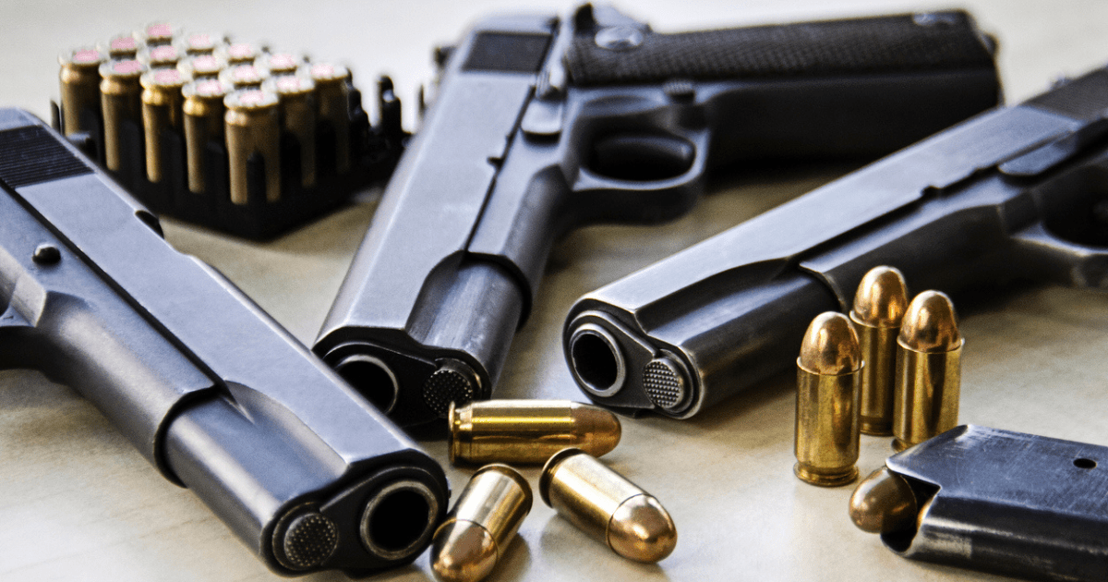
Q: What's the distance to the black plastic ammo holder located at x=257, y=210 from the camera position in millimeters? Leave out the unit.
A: 405
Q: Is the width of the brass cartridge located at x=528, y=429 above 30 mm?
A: No.
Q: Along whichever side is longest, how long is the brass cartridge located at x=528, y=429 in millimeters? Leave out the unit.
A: 32
